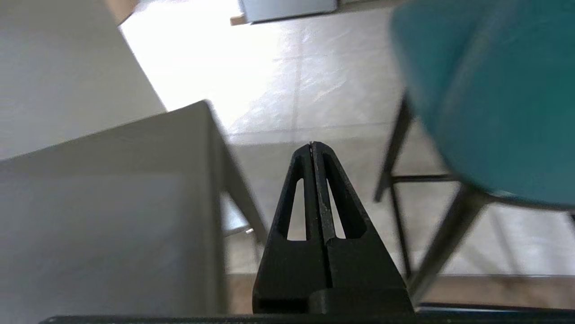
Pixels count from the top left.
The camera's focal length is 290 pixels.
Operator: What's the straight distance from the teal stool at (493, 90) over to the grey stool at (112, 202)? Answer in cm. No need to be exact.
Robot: 33 cm.
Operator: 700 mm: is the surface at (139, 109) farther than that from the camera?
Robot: Yes.
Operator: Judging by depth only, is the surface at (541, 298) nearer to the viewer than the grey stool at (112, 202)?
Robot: No.
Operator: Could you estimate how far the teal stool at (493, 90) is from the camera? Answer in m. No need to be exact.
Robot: 0.21 m.
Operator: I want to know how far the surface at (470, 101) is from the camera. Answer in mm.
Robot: 238 mm.
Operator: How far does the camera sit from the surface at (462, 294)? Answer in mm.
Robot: 708 mm.
